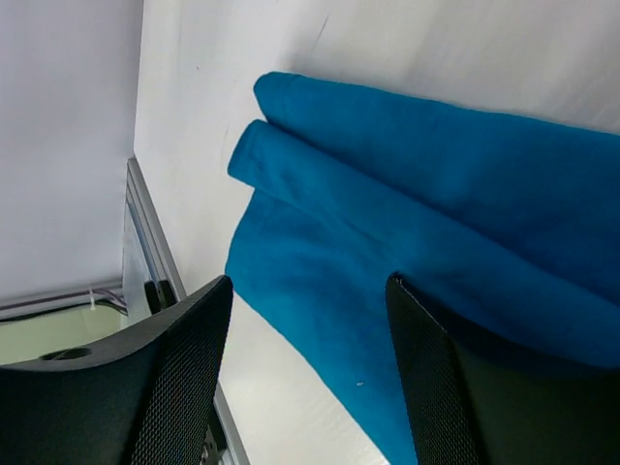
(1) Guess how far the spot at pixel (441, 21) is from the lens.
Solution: Estimated at 12.4 cm.
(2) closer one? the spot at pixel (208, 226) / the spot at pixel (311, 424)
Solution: The spot at pixel (311, 424) is closer to the camera.
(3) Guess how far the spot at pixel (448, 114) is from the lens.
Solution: Maybe 12.1 cm.
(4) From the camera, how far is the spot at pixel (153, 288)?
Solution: That's 43.1 cm.
